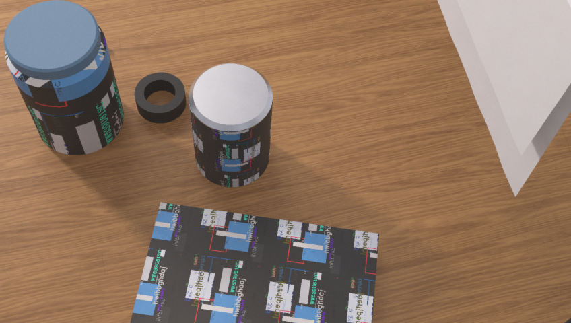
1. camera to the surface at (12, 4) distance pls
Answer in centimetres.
82.2 cm
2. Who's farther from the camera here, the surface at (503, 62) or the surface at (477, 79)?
The surface at (477, 79)
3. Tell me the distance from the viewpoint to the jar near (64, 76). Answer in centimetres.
62.1 cm
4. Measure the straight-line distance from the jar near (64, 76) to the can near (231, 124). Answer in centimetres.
14.7 cm
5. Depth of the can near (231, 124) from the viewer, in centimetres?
62.5 cm
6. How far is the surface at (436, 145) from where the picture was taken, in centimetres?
75.5 cm
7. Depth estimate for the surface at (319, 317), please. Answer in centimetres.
63.1 cm
